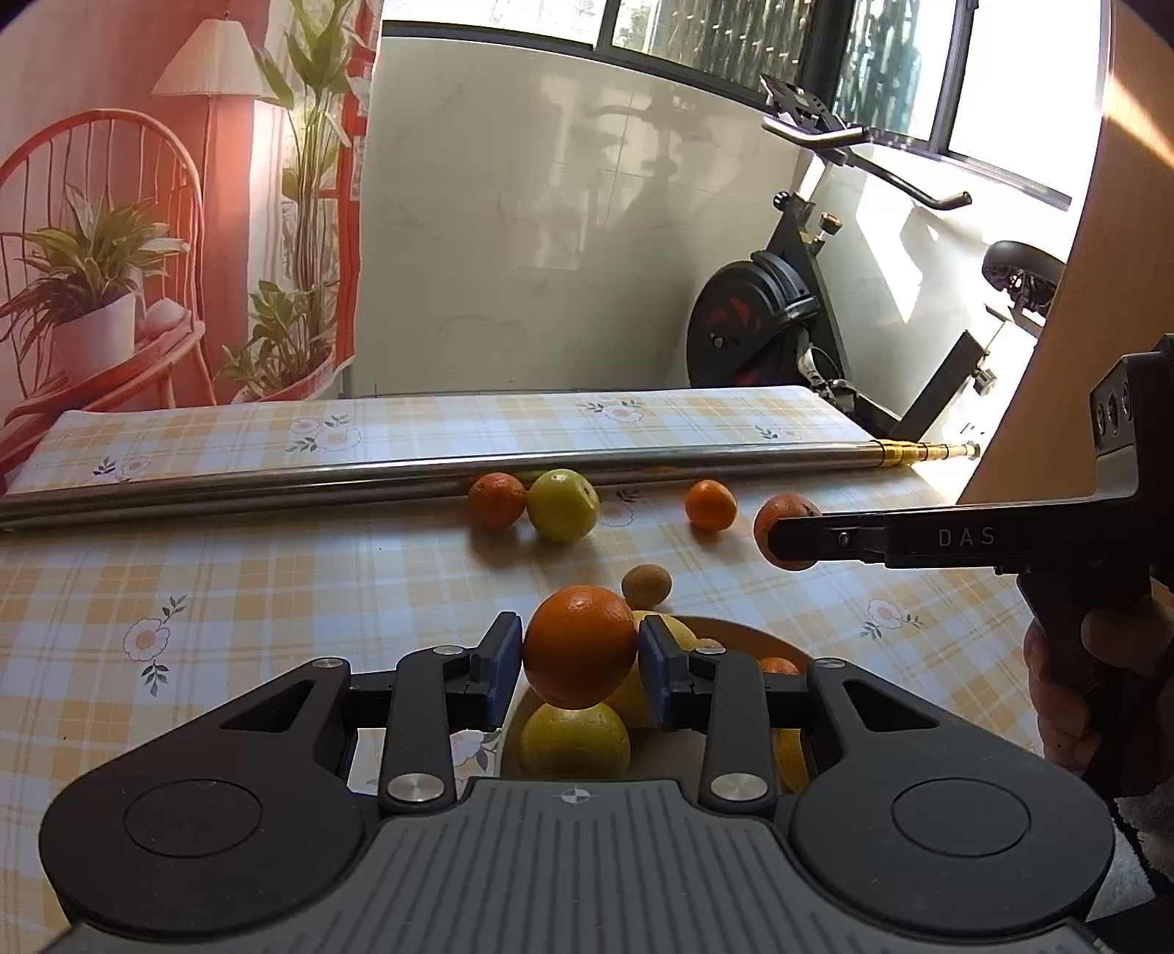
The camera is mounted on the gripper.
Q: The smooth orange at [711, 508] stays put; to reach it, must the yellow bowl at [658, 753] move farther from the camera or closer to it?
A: farther
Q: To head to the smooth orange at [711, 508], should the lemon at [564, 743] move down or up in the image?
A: up
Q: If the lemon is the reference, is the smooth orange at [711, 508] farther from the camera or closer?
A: farther
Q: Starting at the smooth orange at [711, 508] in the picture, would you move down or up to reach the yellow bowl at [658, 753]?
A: down
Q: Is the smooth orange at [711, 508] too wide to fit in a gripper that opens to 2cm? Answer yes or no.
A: yes
